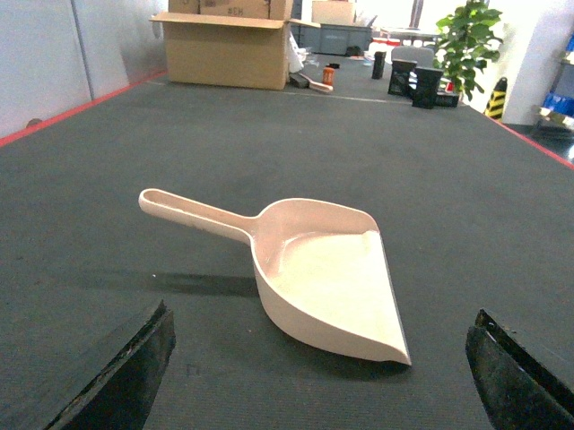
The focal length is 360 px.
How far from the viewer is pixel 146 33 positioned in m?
1.457

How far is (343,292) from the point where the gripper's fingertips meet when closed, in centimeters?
30.9

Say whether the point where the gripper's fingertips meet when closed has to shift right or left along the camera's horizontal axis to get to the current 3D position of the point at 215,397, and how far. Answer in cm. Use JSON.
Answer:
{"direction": "left", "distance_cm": 7.4}

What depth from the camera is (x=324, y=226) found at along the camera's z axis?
19.55 inches

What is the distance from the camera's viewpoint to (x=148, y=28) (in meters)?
1.463

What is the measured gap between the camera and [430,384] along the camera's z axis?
1.019ft

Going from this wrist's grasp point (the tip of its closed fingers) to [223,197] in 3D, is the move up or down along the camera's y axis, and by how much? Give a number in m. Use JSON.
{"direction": "up", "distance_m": 0.062}

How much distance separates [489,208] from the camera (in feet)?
2.079

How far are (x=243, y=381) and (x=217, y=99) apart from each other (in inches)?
43.34

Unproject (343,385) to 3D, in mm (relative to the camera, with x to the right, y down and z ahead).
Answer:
(40, 141, 305)

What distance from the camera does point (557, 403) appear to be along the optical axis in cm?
7.2

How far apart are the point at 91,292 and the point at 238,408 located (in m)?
0.214

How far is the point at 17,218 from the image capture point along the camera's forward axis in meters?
0.503

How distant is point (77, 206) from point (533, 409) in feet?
1.985

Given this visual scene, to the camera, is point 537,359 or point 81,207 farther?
point 81,207

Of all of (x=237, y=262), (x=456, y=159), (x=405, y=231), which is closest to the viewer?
(x=237, y=262)

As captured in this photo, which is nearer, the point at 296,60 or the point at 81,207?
the point at 81,207

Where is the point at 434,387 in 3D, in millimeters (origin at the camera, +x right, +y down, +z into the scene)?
(119, 145, 309)

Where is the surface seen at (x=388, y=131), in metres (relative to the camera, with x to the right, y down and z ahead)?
(0.263, -0.257, 1.025)

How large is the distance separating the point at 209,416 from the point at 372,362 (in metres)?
0.148

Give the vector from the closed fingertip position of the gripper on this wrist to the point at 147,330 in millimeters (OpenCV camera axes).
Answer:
(-44, 4, -15)

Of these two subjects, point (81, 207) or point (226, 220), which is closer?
point (226, 220)

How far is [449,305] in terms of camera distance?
1.317 feet

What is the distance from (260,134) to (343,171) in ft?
0.931

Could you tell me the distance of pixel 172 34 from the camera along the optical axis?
1.330 metres

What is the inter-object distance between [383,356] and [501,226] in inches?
14.97

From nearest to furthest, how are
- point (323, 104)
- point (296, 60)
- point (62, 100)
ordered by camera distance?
point (62, 100)
point (323, 104)
point (296, 60)
